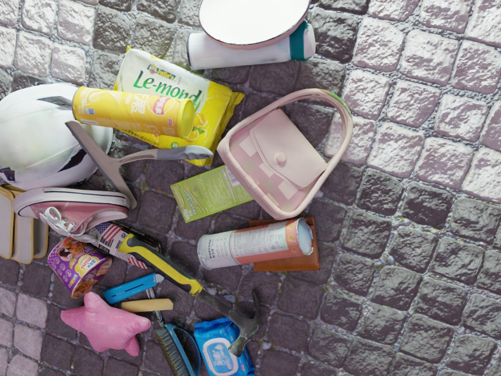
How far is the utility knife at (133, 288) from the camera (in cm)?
103.6
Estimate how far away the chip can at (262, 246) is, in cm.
90.3
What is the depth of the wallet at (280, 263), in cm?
93.3
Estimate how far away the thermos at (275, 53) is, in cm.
85.8
